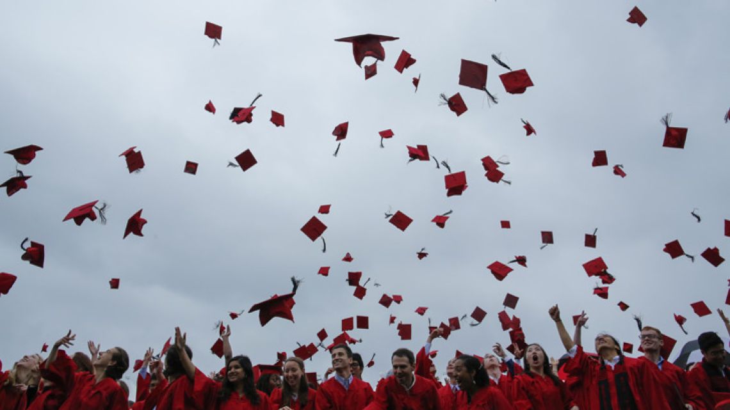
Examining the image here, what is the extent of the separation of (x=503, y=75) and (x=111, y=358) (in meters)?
6.65

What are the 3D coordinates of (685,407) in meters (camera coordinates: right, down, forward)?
(3.40, 2.15, 5.86)

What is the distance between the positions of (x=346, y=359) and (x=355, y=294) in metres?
4.54

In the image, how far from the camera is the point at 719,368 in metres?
6.17

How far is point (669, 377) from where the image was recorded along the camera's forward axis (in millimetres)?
6031

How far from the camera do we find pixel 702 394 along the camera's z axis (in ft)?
20.1

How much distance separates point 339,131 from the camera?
35.8 feet

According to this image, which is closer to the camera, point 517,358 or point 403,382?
point 403,382

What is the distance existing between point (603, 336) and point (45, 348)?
889 cm

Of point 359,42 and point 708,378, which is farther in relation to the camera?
point 359,42

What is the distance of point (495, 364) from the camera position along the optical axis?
710 centimetres

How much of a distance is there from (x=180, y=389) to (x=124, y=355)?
2.93 ft

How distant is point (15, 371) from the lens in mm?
6070

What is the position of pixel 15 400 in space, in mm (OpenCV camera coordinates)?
(-3854, 2158, 6078)

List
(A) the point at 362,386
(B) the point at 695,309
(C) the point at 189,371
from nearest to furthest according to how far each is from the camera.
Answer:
(C) the point at 189,371 → (A) the point at 362,386 → (B) the point at 695,309

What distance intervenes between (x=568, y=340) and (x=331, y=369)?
335cm

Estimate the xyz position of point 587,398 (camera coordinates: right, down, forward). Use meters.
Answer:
(2.50, 2.18, 6.20)

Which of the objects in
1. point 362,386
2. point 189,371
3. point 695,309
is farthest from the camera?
point 695,309

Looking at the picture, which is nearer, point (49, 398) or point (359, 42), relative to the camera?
point (49, 398)

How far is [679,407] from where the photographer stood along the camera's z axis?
19.7 feet

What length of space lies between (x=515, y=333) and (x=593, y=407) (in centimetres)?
389

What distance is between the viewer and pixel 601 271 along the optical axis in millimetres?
10219

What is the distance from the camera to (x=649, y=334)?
6.32 metres
